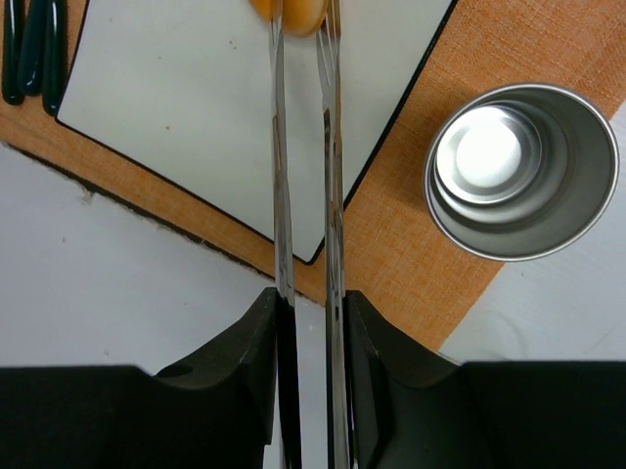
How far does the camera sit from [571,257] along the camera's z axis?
247 mm

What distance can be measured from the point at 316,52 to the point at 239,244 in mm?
140

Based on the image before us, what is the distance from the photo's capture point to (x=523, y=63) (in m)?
0.214

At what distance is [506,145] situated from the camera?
0.747ft

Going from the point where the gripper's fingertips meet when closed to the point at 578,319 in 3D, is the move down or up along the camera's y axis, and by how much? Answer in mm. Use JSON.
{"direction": "down", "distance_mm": 33}

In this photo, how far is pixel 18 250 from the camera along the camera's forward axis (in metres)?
0.342

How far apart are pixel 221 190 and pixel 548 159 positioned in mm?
204

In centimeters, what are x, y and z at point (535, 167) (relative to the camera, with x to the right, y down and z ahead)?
(12.6, -4.2, 22.3)

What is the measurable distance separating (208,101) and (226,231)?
0.090 m

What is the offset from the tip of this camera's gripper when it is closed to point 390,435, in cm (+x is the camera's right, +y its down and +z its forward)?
(1.4, 0.8, -9.0)

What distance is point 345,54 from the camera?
227 mm

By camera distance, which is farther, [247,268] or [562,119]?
[247,268]

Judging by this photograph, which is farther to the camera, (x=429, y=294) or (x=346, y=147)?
(x=429, y=294)

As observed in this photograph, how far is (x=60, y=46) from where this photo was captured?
0.870 feet

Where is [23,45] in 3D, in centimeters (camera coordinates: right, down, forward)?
(-20.9, -13.7, 26.9)

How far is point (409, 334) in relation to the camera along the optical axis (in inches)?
10.80

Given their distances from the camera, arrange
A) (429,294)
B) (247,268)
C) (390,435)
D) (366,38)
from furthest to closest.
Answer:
(247,268)
(429,294)
(366,38)
(390,435)

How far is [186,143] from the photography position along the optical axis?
0.868 ft

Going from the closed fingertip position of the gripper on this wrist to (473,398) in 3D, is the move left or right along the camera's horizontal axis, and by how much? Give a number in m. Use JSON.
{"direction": "right", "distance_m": 0.016}

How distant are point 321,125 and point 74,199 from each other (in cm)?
21.8

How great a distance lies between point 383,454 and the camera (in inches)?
2.65

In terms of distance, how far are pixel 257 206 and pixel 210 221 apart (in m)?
0.041

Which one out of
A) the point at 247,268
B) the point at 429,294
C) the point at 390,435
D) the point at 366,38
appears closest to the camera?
the point at 390,435

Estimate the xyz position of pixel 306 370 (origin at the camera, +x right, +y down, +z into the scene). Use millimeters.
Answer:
(-11, 108, 315)

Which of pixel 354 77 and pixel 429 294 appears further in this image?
pixel 429 294

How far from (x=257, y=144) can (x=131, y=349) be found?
0.232 metres

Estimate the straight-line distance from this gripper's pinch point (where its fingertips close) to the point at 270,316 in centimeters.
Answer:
4.1
